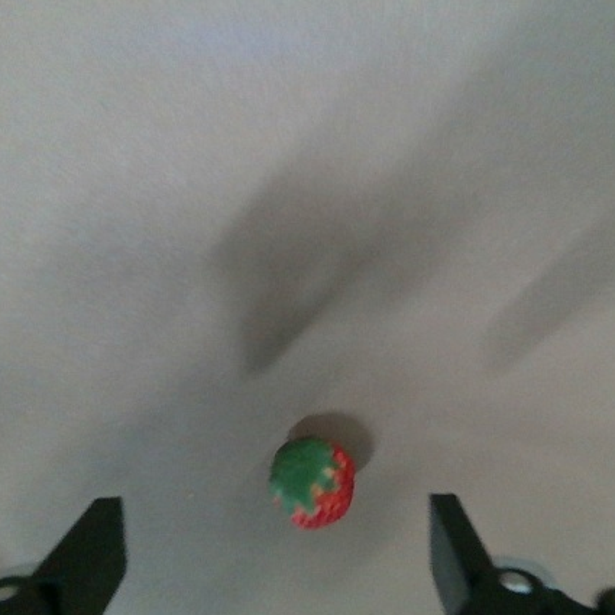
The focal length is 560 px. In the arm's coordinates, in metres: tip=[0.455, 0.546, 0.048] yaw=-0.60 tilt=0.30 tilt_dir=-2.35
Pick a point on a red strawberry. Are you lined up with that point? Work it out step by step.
Red strawberry: pixel (313, 472)
Where the gripper would land: (290, 416)
Offset right in the picture ≈ 0.009 m
Offset up in the picture ≈ -0.013 m
Picture right, in the arm's axes = (cos(yaw), sin(yaw)) = (cos(-0.60), sin(-0.60)) = (0.825, -0.565)
Picture up, in the arm's axes = (-sin(yaw), cos(yaw)) = (0.565, 0.825)
Move = offset right × picture right + offset up × picture up = 0.009 × (0.825, -0.565) + (-0.013) × (0.565, 0.825) = (0.000, -0.016) m
Goal = tip + move = (0.455, 0.546) + (0.000, -0.016) = (0.455, 0.530) m
Distance to move = √(0.000² + (-0.016)²) = 0.016 m
Lined up (within 0.02 m)? 0.016 < 0.02, so yes
